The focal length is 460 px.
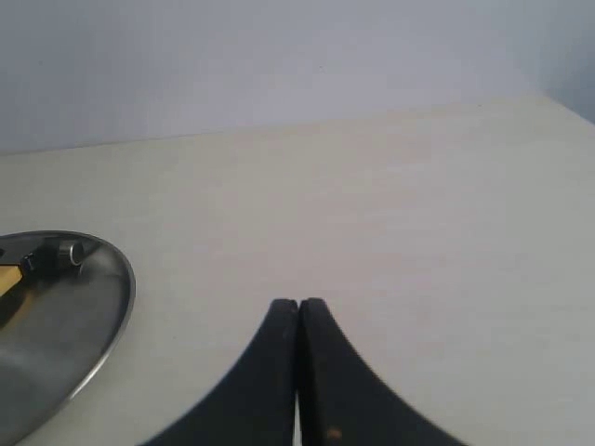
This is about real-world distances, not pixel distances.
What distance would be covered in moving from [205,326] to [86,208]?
0.263 meters

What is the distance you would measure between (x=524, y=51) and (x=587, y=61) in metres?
0.104

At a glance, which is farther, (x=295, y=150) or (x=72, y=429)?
(x=295, y=150)

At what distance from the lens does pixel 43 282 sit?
430 millimetres

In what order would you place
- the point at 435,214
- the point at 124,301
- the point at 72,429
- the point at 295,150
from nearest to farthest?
the point at 72,429
the point at 124,301
the point at 435,214
the point at 295,150

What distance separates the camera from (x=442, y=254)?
42.3cm

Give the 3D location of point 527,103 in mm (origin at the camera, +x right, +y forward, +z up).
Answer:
(345, 691, 150)

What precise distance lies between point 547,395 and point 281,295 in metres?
0.205

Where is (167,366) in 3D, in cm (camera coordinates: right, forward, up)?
(-9.6, 34.4, -12.1)

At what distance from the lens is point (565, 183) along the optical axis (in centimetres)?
50.4

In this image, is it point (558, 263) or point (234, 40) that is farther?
point (234, 40)

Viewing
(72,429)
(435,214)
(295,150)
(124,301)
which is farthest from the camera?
(295,150)

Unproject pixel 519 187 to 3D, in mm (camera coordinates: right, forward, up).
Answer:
(243, 504, 18)

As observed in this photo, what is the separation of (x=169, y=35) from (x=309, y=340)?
1.991 feet

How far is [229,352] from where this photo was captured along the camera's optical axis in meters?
0.350

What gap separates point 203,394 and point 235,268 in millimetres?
131

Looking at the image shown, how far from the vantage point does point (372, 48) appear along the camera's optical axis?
0.651 m

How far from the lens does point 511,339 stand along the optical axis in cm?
33.9

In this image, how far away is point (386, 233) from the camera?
45.5 centimetres

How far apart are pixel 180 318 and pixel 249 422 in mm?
336

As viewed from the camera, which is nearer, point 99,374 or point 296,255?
point 99,374

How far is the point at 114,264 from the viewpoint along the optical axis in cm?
43.2

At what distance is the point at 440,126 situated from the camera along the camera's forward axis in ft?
2.129
